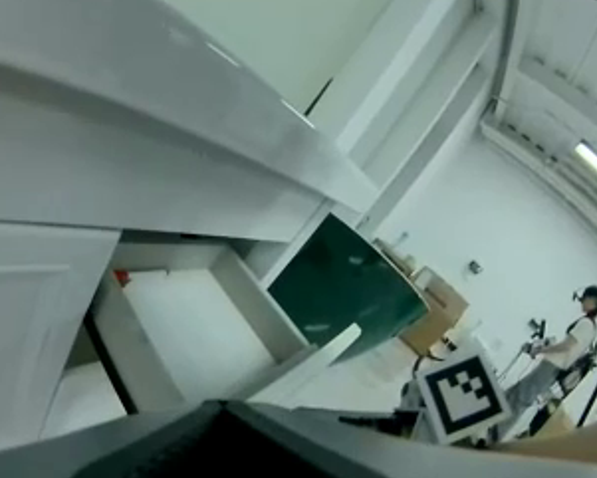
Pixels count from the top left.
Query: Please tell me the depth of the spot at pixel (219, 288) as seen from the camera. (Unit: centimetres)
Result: About 48.3 cm from the camera.
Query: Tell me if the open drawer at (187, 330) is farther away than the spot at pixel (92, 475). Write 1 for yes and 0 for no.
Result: 1
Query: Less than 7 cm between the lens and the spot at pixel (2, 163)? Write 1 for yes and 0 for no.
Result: 0
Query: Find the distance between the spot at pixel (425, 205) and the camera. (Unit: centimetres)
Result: Estimated at 413.7 cm.
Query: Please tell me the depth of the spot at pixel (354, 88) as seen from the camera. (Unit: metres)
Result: It's roughly 1.362 m from the lens.
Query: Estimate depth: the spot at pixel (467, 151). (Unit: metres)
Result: Its depth is about 3.960 m.
